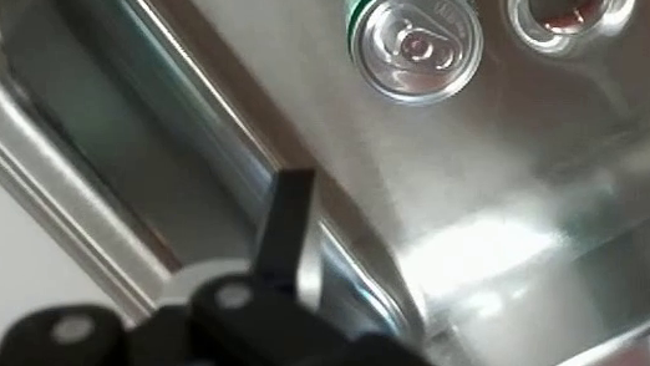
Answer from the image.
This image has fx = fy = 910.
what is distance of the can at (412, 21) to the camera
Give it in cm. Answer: 35.8
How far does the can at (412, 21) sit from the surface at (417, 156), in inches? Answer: 5.7
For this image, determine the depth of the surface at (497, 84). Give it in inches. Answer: 18.7
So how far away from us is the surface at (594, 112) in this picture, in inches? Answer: 18.9
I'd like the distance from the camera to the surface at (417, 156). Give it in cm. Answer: 49.4
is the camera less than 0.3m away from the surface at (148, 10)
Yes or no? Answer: No
